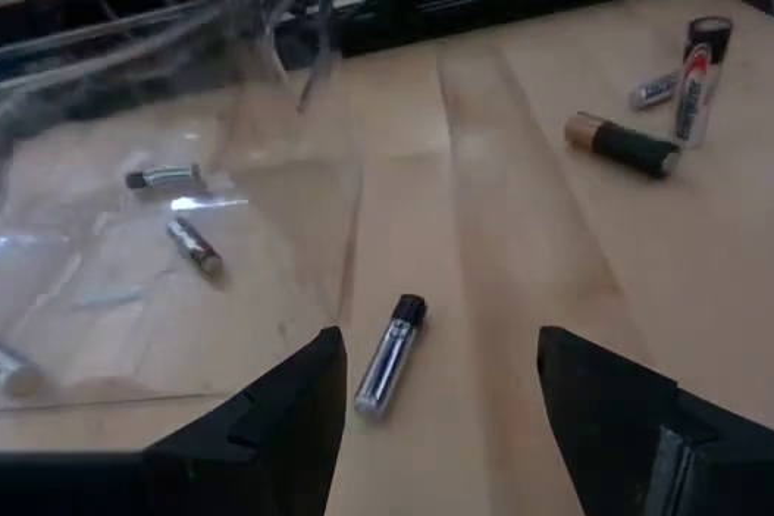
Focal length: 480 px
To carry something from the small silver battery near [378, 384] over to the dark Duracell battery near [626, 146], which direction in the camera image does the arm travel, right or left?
right
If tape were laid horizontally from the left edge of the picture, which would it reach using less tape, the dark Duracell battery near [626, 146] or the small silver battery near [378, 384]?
the small silver battery
